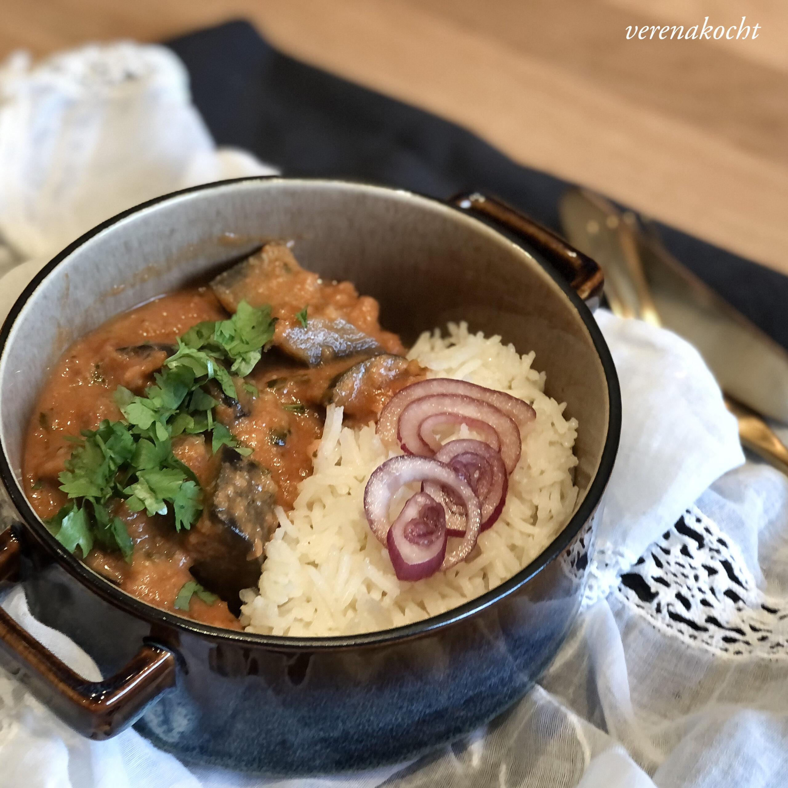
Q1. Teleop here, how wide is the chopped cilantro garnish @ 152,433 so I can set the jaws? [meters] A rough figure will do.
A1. Approximately 0.03 metres.

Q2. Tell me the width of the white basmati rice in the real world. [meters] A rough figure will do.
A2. Approximately 0.06 metres.

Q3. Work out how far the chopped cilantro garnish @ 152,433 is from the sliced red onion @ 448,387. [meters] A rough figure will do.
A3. Approximately 0.09 metres.

